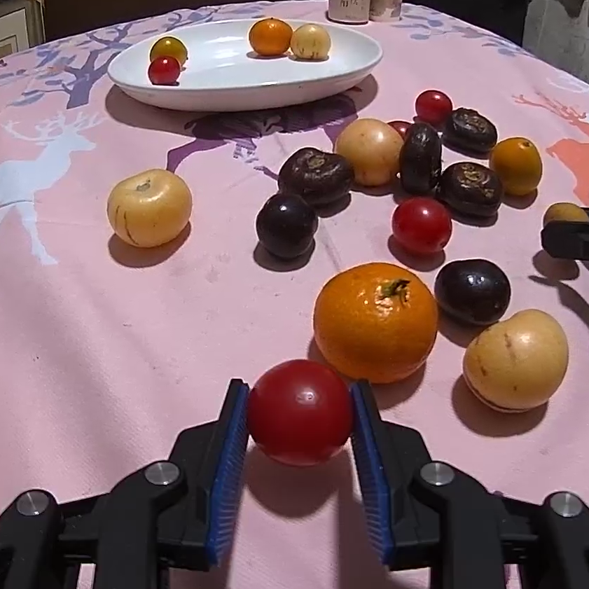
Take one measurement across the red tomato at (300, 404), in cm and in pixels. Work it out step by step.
Actual size ≈ 3.0 cm
Endpoints: (300, 358), (300, 466)
Size in the image = 466 - 358 = 108 px
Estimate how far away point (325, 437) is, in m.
0.107
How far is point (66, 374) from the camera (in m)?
0.150
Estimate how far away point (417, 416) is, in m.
0.149
